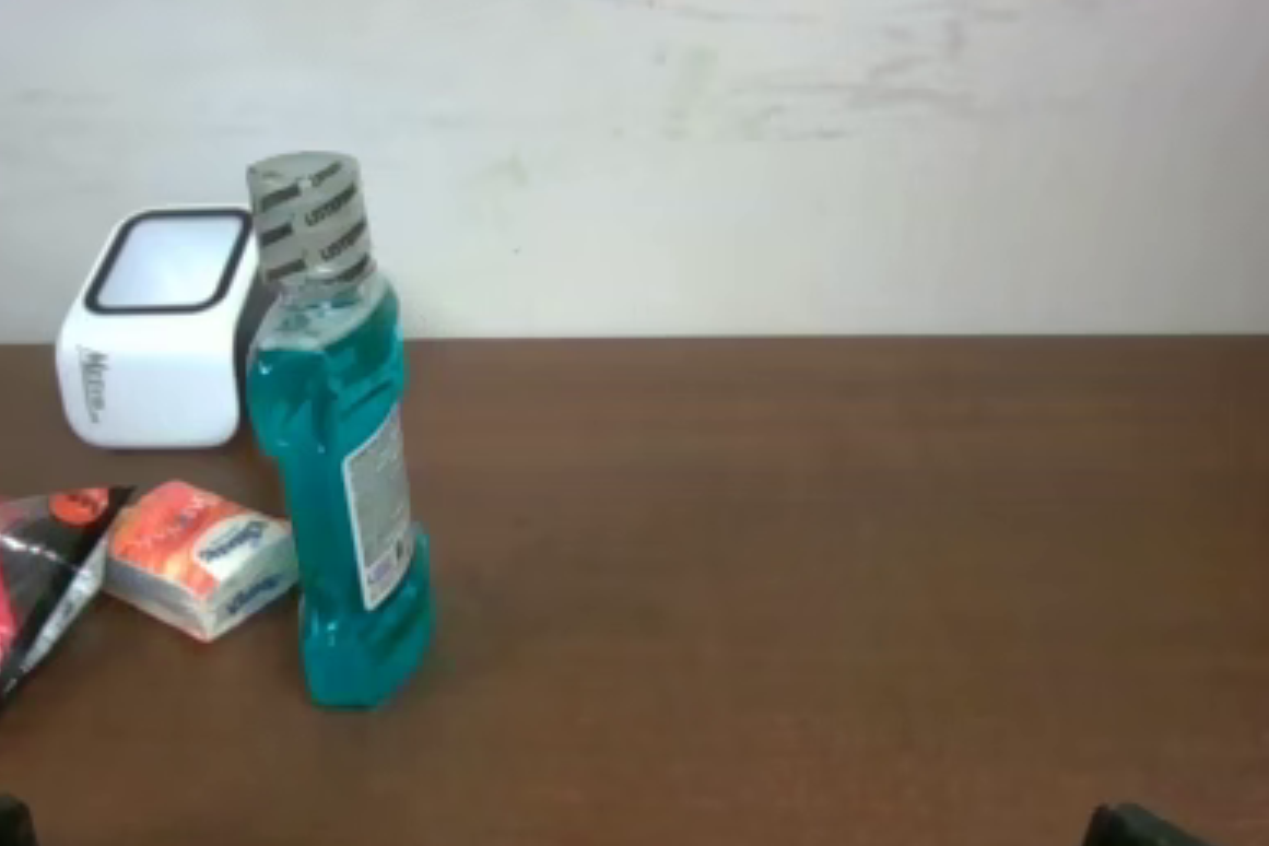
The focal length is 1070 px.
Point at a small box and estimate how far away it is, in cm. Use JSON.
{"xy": [201, 552], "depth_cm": 39.6}
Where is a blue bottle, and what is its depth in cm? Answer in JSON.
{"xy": [322, 368], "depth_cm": 29.7}
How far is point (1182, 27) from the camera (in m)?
0.530
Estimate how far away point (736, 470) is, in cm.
48.8
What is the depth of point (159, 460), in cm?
52.5
